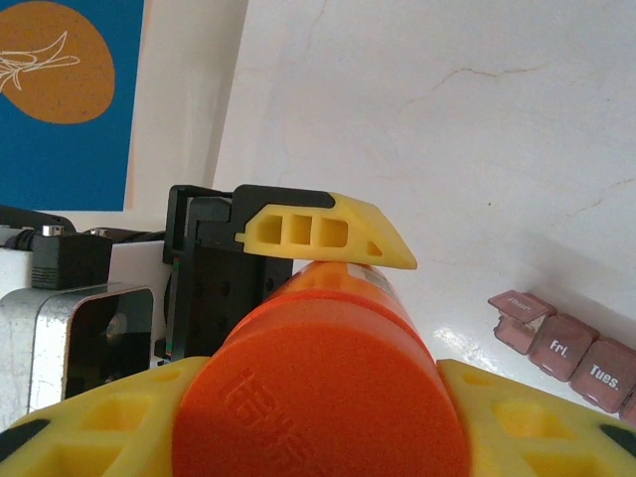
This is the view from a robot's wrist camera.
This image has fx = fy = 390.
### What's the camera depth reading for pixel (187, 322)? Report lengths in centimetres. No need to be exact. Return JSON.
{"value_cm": 16}

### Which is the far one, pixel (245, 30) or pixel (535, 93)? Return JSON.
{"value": "pixel (245, 30)"}

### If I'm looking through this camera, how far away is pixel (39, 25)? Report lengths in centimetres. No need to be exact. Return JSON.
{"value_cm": 52}

